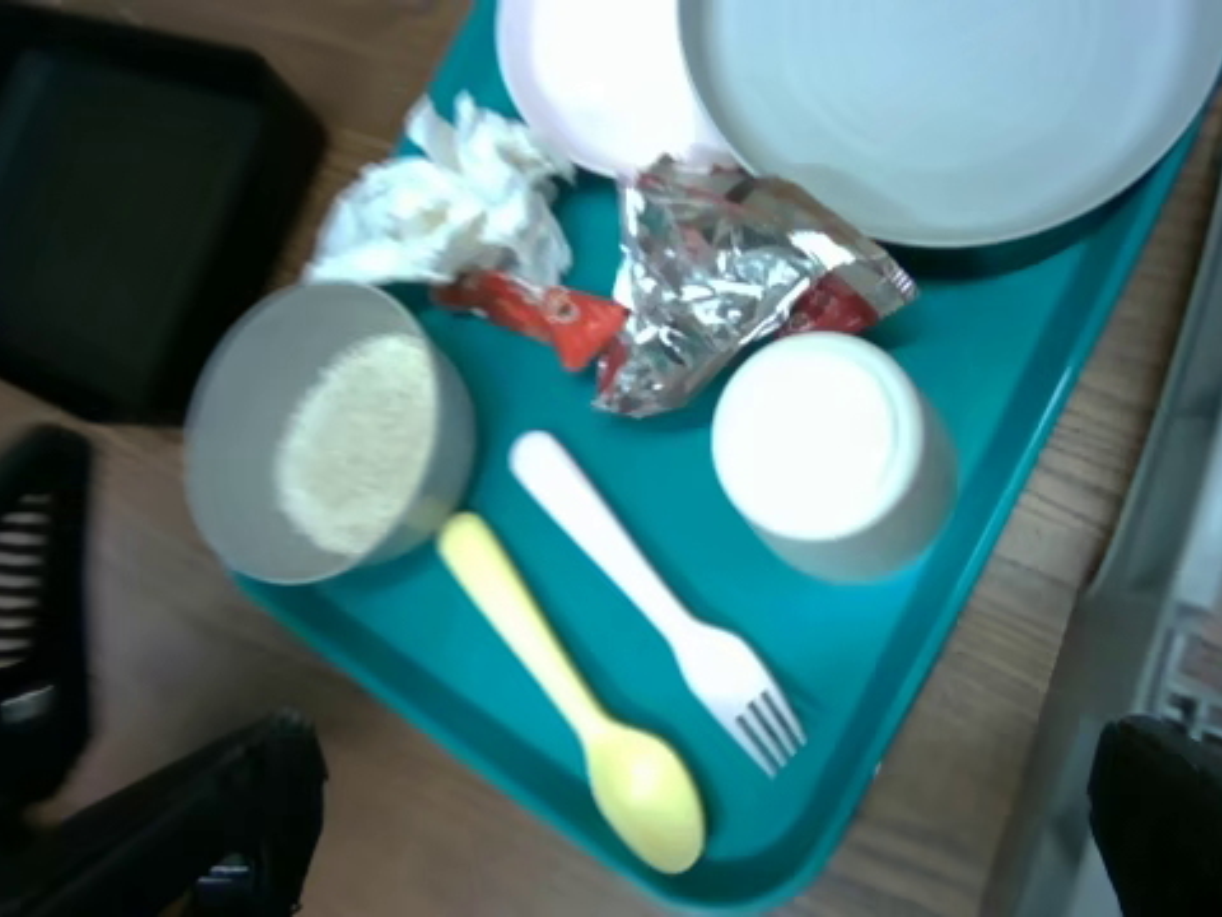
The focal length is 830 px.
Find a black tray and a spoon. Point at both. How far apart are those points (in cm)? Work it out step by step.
Black tray: at (110, 143), depth ≈ 46.5 cm
Spoon: at (642, 785), depth ≈ 29.0 cm
Offset across the image ≈ 43.1 cm
Depth offset = 46.5 - 29.0 = 17.5 cm
Straight-line distance = √(offset across the image² + depth offset²) = √(43.1² + 17.5²) = 46.5 cm
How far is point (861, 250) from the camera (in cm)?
25.5
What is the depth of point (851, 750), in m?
0.277
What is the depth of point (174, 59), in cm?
41.4
